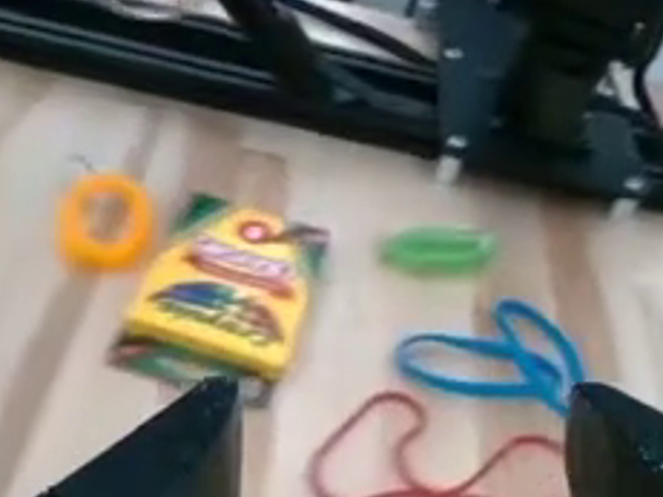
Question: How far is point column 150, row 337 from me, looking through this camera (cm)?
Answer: Around 39.8 centimeters.

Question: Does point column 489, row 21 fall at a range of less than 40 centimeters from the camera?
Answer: No

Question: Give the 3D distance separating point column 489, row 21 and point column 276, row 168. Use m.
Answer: It's about 0.218 meters.

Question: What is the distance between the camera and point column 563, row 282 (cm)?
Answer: The depth is 49.3 centimeters.

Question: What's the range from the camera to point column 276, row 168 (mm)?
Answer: 514 millimeters from the camera.

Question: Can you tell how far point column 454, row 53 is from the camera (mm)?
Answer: Maybe 602 millimeters.

